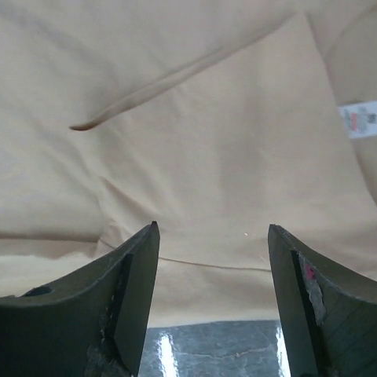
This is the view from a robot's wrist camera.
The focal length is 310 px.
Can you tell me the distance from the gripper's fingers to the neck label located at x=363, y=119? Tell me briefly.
I'd put it at 14.9 centimeters.
